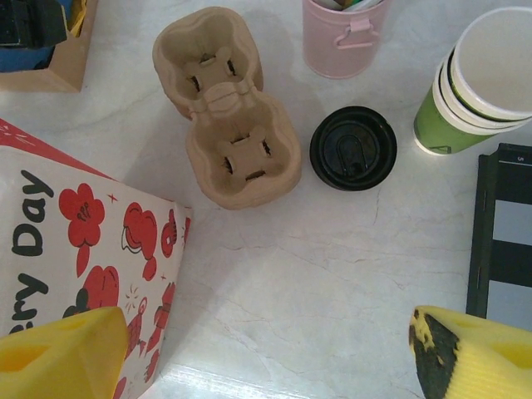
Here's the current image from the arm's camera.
Looking at the picture, would you say the brown cardboard cup carrier is left or right of the loose black lid?
Left.
Would the gripper fingertips overshoot the brown cardboard cup carrier given a forward move of 45 cm? Yes or no?
Yes.
